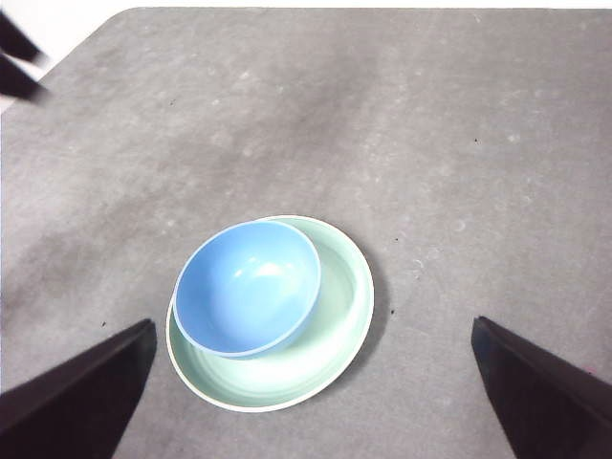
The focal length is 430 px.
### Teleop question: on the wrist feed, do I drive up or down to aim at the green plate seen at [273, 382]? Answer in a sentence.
Go down.

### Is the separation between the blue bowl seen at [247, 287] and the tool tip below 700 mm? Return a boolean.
True

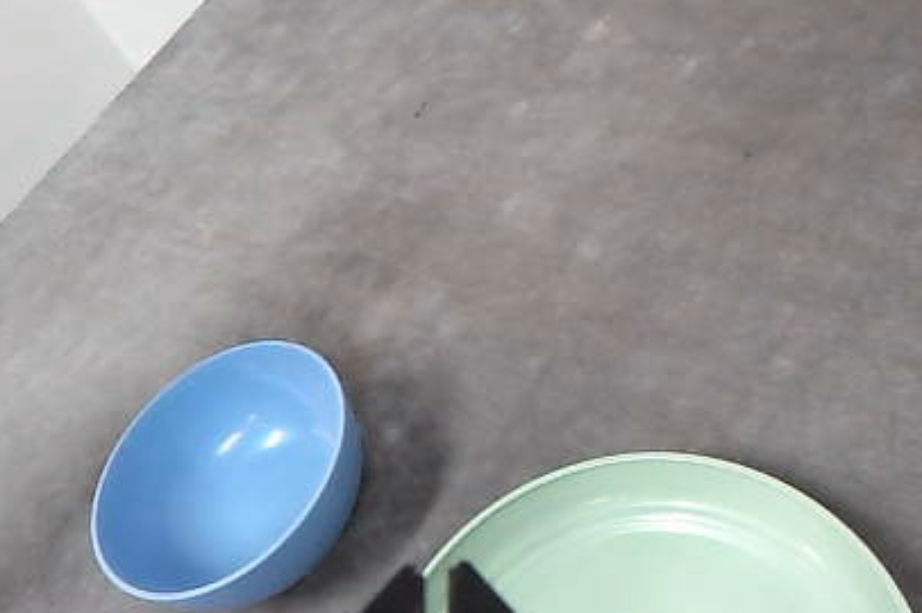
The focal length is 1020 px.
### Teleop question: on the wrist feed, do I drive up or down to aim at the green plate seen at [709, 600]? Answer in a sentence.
Go down.

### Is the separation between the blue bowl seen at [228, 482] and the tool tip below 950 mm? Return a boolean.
True

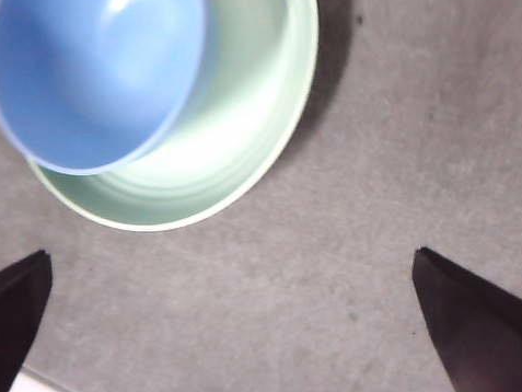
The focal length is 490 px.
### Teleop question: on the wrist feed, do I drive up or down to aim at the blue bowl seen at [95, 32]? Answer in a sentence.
Go up.

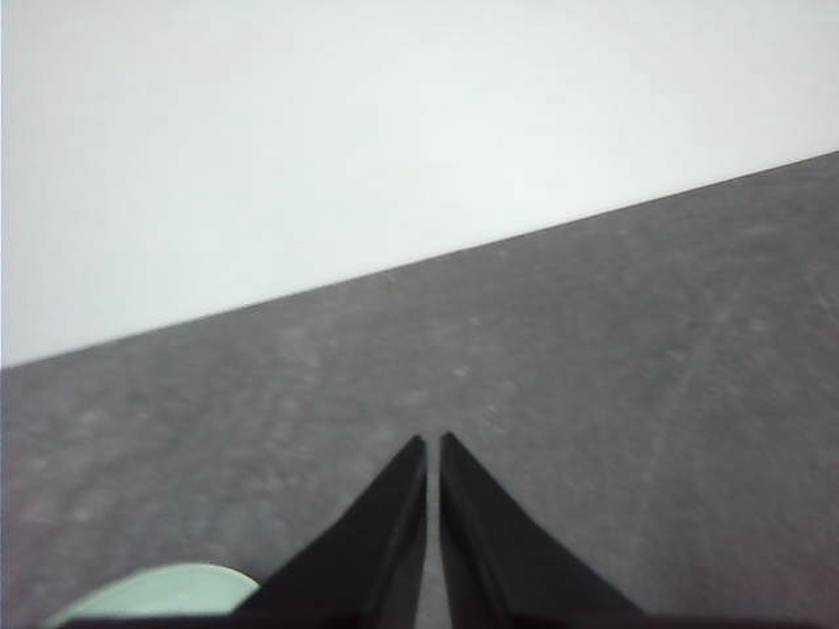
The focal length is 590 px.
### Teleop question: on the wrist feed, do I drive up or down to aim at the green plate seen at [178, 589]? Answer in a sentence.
Go down.

